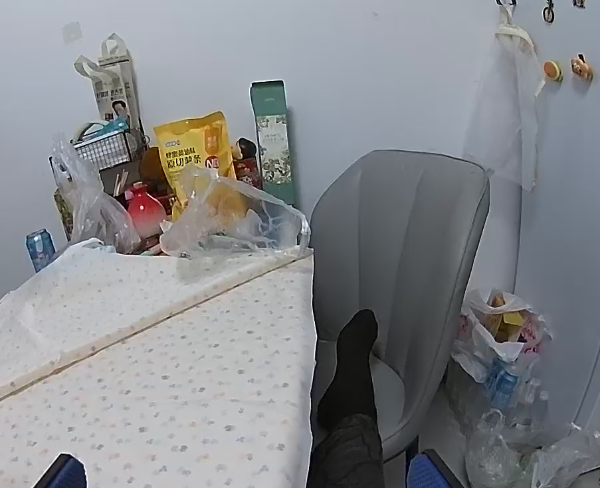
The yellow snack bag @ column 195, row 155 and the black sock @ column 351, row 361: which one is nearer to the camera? The black sock.
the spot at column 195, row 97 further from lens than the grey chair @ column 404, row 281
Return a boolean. True
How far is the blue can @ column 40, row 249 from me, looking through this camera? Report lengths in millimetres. 827 millimetres.
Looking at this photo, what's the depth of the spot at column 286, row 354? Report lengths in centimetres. 45.6 centimetres.
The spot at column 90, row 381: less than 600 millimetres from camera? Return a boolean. True
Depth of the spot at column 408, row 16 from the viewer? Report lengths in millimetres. 1046 millimetres.
